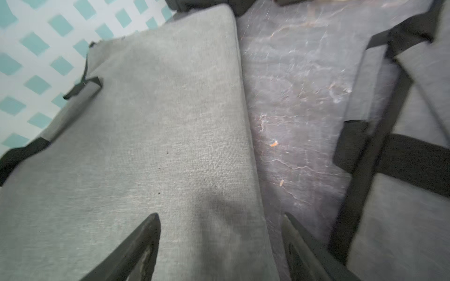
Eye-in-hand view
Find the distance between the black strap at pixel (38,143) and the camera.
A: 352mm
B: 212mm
B: 212mm
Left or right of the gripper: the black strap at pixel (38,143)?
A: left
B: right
A: left
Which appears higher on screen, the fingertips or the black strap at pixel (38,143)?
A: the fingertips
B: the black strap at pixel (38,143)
B: the black strap at pixel (38,143)
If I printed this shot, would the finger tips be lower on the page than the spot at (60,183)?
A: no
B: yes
B: yes
